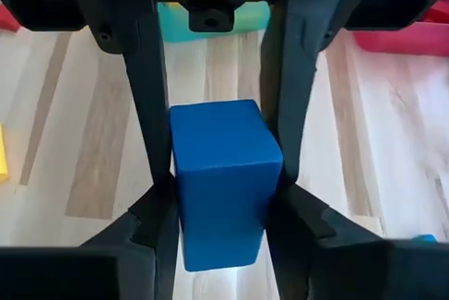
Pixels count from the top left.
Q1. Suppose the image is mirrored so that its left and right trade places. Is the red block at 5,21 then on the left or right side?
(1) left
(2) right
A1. 2

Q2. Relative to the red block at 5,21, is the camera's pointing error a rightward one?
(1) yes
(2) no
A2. 1

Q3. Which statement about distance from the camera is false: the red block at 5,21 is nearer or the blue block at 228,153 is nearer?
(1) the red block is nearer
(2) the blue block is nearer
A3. 1

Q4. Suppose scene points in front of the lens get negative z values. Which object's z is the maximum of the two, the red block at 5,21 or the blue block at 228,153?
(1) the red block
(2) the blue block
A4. 2

